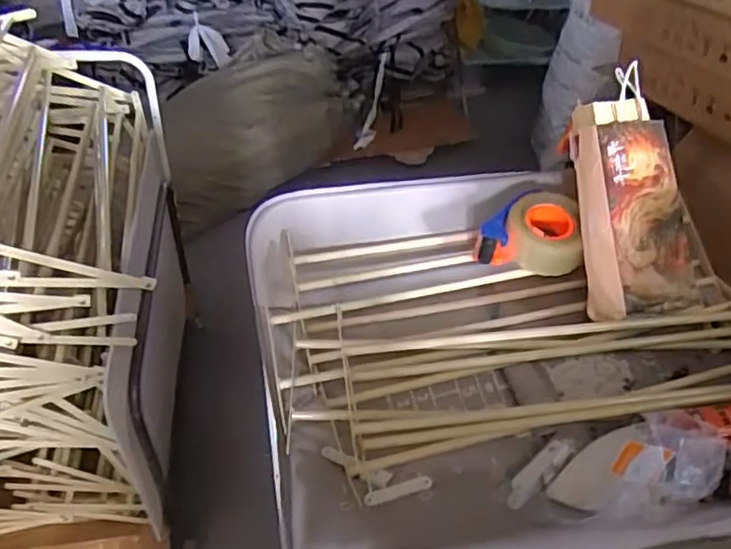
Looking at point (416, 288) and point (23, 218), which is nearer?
point (416, 288)

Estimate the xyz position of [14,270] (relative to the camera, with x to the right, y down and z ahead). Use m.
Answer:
(-0.527, -0.006, 0.968)

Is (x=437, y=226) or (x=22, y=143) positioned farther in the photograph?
(x=22, y=143)

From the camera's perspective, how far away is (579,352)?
38.44 inches

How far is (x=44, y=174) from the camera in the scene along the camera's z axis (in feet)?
5.499

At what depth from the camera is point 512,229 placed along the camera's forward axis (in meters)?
1.025

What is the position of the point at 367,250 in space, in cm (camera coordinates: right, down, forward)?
(0.3, -4.0, 107.8)

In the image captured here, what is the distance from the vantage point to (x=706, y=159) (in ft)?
4.671

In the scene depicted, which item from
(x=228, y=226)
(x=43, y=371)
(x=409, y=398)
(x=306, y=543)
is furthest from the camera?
(x=228, y=226)

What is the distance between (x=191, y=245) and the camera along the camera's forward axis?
250.5 cm

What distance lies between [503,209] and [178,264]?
1143 millimetres

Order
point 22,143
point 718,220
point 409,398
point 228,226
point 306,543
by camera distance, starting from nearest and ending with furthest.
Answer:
point 306,543
point 409,398
point 718,220
point 22,143
point 228,226

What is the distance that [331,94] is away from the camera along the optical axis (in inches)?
106.27

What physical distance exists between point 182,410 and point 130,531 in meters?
0.639

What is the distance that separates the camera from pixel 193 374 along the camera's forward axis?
2056 millimetres

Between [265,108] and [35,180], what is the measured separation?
44.86 inches

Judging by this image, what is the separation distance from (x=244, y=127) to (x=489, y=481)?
2.084 meters

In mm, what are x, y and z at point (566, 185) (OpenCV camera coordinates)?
(342, -151, 1093)

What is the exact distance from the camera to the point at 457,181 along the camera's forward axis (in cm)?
111.5

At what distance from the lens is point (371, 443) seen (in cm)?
83.5

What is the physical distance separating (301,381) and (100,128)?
3.493ft

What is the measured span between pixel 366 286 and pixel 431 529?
0.415 m

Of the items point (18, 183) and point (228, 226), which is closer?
point (18, 183)
